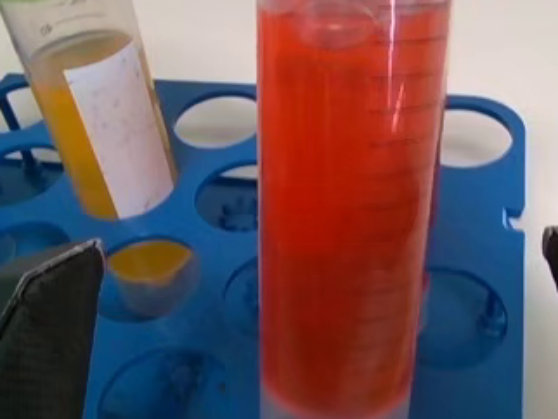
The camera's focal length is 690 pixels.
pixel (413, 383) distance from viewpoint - 138 millimeters
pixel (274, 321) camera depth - 114 millimeters
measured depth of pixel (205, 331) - 152 millimeters
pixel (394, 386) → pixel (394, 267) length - 24 millimeters
